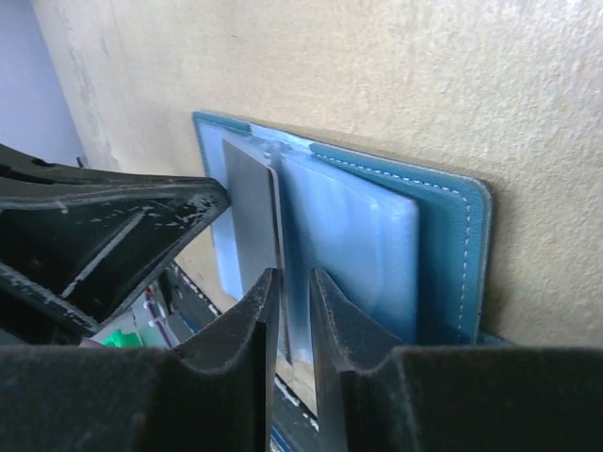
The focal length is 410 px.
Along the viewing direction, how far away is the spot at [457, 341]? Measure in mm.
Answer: roughly 103 mm
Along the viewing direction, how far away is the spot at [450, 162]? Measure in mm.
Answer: roughly 93 mm
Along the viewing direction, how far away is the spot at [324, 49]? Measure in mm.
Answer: roughly 114 mm
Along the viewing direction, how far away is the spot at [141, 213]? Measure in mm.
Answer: roughly 172 mm
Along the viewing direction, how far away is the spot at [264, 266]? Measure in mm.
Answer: roughly 174 mm
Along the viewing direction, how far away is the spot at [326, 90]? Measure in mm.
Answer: roughly 119 mm
